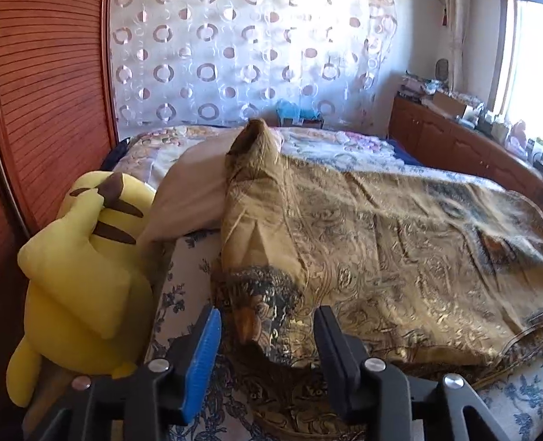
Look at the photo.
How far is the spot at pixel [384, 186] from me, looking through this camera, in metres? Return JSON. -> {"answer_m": 0.338}
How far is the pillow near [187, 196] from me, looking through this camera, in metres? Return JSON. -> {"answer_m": 0.282}
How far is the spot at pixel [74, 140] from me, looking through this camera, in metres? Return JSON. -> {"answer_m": 0.710}
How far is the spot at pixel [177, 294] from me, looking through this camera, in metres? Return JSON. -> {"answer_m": 0.199}
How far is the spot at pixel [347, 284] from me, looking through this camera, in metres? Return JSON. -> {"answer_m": 0.188}
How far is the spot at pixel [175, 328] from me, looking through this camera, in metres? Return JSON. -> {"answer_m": 0.174}
